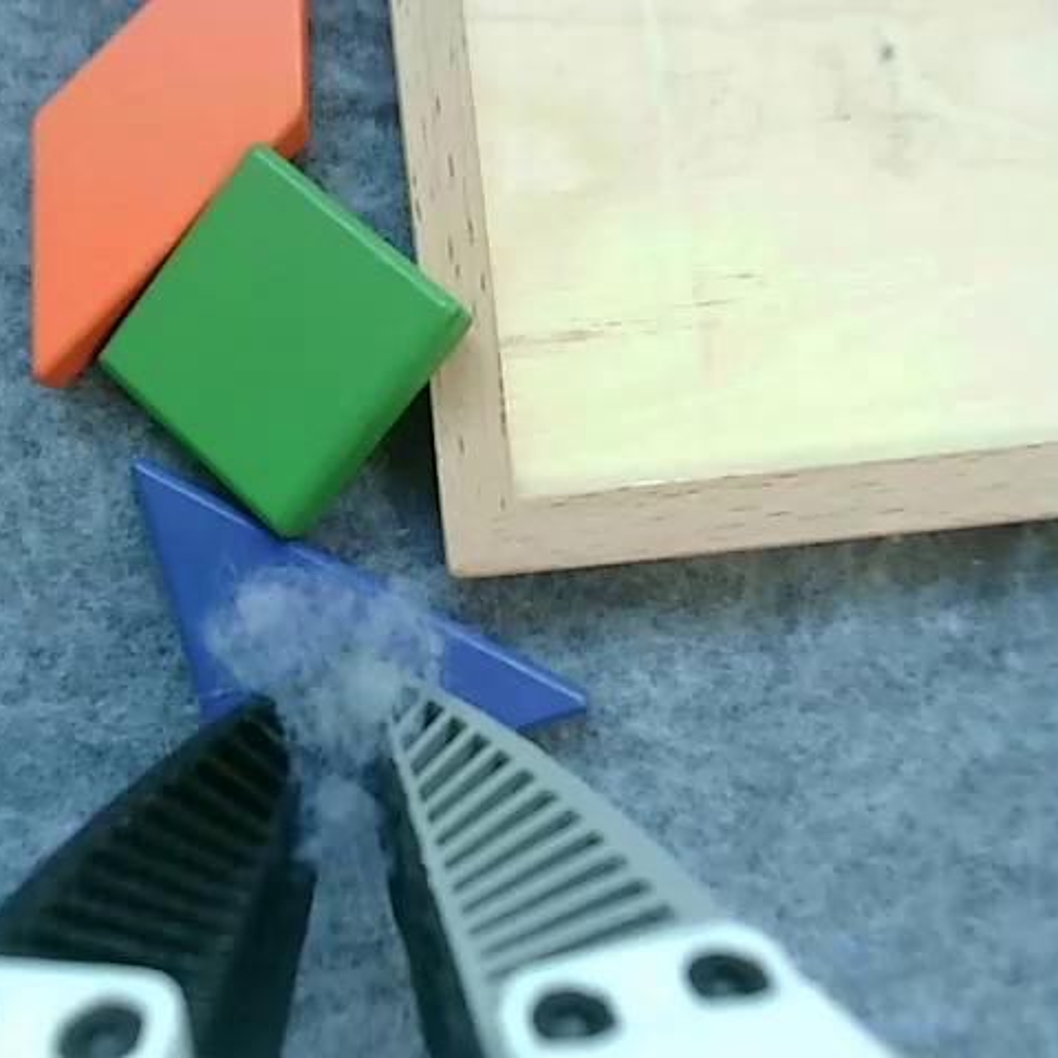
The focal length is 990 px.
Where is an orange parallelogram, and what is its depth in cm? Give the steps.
Pixel: (157, 155)
Edge pixels: (66, 80), (198, 213)
Size in pixels = √((198 − 66)² + (213 − 80)²) = 187 px
Physical size ≈ 2.5 cm
Distance from the camera = focal length × physical size ÷ size in pixels = 990 × 2.5 ÷ 187 = 13.2 cm
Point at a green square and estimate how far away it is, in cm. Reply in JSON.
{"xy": [283, 331], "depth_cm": 11.9}
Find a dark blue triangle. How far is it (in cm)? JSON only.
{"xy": [236, 598], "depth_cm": 12.3}
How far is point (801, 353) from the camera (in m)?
0.129
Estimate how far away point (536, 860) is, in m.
0.083
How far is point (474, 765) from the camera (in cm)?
9.6
